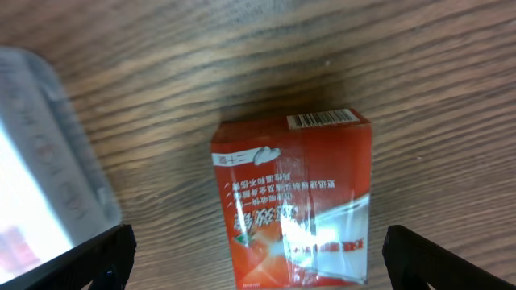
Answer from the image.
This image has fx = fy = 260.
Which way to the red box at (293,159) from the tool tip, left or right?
Right.

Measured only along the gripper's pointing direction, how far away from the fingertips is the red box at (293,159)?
30 mm.

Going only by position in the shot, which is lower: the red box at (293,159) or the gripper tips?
The gripper tips.

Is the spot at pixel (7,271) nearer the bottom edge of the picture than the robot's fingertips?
Yes.

